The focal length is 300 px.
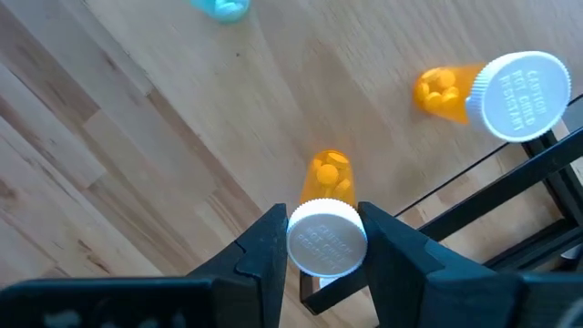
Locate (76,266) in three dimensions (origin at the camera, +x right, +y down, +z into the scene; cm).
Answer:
(-26.4, 12.2, 34.8)

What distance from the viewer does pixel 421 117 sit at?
151mm

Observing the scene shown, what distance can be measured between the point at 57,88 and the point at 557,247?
546 millimetres

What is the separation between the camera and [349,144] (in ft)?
0.510

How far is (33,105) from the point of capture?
11.62 inches

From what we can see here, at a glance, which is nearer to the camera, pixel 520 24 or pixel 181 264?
pixel 520 24

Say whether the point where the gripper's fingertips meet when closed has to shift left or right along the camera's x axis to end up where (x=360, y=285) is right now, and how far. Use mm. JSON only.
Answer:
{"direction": "right", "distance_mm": 20}

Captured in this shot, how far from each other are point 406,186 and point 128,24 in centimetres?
16.2

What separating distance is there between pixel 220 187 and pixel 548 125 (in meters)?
0.282

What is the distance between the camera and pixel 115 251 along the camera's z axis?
0.343 metres

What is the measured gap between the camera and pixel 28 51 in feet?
0.922

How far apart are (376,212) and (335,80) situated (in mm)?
77

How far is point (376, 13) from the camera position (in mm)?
137

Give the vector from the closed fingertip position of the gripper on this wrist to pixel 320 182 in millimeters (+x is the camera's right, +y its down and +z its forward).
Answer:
(-1, -11, 19)

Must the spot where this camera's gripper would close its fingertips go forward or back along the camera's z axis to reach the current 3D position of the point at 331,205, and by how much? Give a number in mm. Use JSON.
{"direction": "back", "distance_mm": 19}

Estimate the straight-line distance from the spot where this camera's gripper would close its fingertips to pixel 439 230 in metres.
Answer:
0.059

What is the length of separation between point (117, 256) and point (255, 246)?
1.150ft

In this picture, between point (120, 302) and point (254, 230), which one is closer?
point (120, 302)

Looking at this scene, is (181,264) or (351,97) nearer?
(351,97)

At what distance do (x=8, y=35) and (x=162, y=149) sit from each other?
0.172m

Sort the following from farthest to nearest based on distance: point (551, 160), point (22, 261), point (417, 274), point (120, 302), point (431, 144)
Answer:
point (22, 261), point (431, 144), point (551, 160), point (417, 274), point (120, 302)

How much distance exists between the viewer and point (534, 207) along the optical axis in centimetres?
32.6

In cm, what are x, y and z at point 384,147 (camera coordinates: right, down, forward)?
(4.6, -0.9, 15.6)

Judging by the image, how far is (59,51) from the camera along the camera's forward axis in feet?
0.921

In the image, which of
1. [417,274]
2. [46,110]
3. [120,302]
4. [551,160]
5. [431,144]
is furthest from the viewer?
[46,110]

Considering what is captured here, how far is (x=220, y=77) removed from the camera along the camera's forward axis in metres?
0.146

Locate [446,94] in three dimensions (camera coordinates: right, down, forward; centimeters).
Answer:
(6.4, -3.0, 12.7)
